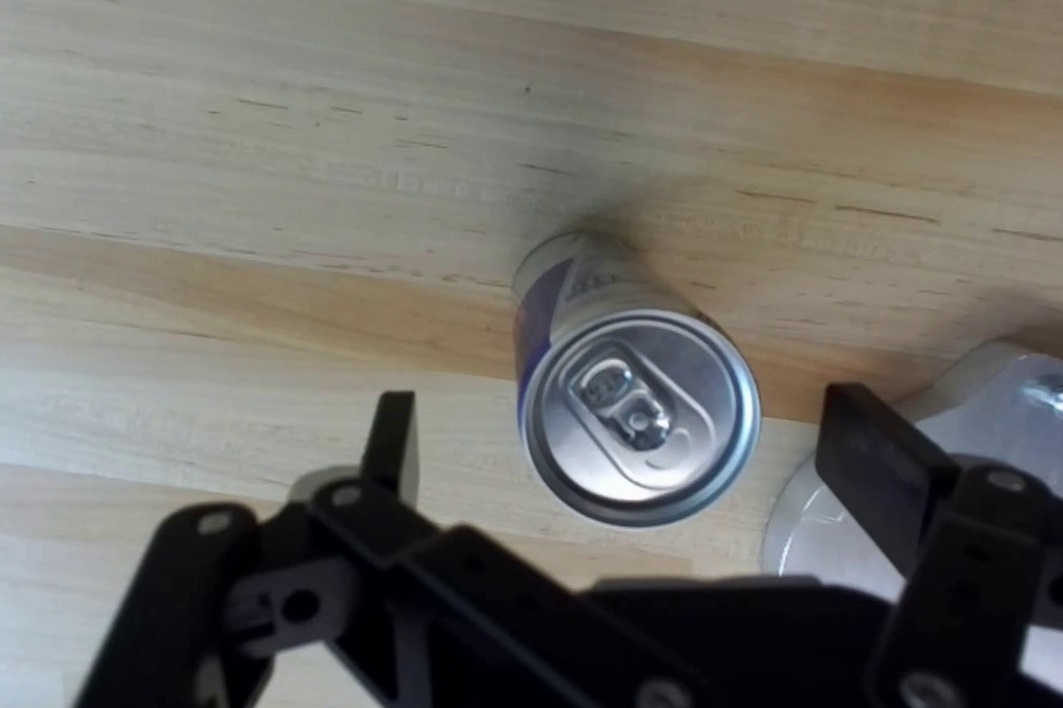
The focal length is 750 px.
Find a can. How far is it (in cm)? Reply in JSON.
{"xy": [636, 403], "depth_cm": 17.9}
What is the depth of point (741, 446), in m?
0.174
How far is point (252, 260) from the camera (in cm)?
30.4
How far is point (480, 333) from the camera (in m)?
0.309
